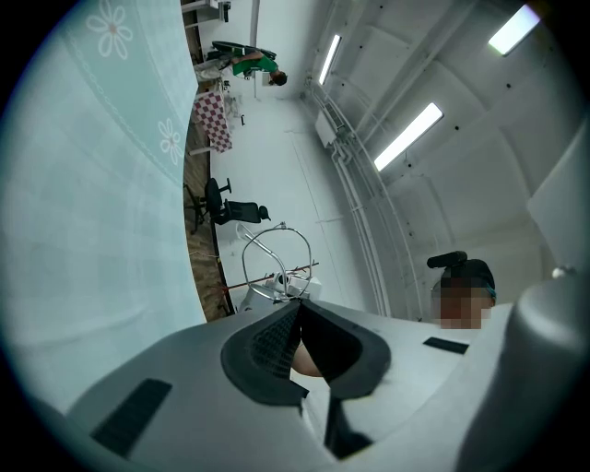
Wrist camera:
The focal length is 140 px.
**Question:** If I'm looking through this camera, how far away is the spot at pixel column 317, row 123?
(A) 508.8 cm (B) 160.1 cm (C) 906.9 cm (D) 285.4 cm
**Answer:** (D)

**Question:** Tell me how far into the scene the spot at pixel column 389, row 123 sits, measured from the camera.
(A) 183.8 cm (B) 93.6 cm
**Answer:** (A)

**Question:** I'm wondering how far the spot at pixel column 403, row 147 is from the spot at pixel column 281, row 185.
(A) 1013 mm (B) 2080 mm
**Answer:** (B)

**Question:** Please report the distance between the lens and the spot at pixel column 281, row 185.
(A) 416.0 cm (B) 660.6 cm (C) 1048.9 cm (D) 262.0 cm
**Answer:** (D)

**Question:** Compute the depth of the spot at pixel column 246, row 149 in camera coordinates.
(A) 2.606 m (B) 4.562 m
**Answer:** (A)

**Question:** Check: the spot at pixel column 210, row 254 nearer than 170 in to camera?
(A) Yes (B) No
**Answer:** (A)

